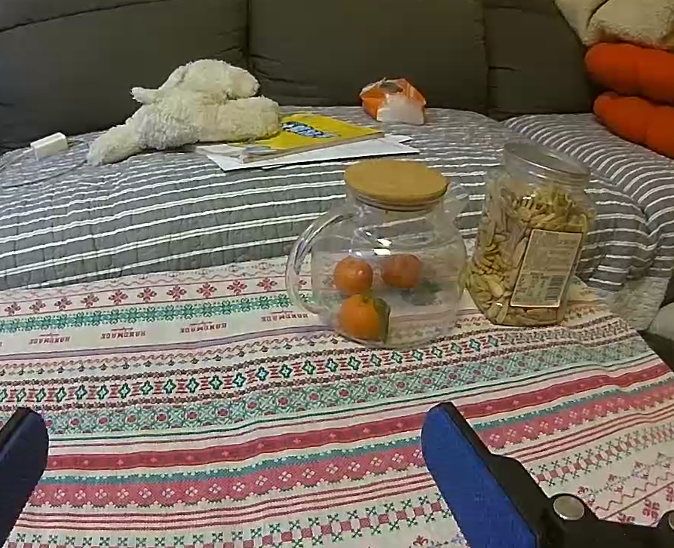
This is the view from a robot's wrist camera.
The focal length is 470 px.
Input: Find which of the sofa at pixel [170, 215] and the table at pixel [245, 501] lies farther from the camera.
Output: The sofa
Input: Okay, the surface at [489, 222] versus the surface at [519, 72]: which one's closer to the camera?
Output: The surface at [489, 222]
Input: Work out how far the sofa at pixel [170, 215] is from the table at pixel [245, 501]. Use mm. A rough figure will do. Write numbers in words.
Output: Three hundred twenty-seven millimetres
